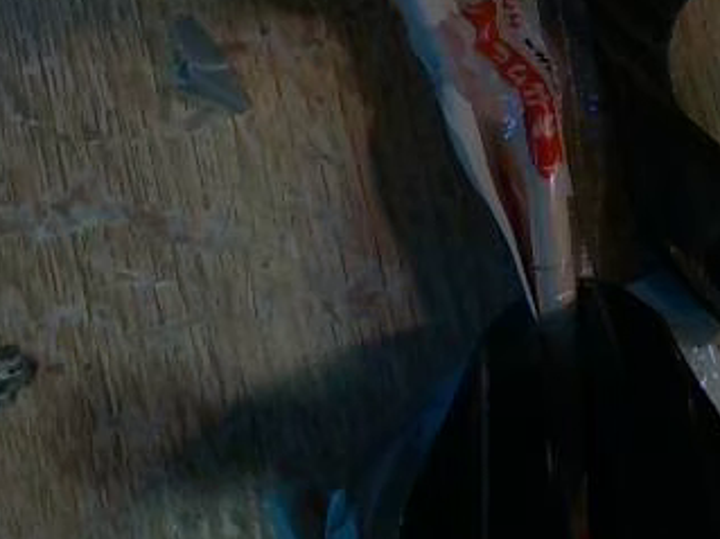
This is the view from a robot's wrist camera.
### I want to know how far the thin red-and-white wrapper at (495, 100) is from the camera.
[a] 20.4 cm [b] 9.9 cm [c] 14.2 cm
b

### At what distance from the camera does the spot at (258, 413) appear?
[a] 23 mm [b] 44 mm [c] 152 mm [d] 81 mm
c

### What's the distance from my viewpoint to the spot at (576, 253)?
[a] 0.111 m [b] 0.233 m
a

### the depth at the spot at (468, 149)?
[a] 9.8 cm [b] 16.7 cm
a

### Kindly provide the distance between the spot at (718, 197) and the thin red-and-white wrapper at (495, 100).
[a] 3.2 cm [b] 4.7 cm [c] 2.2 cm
b

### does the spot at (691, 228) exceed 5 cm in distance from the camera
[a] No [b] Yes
b

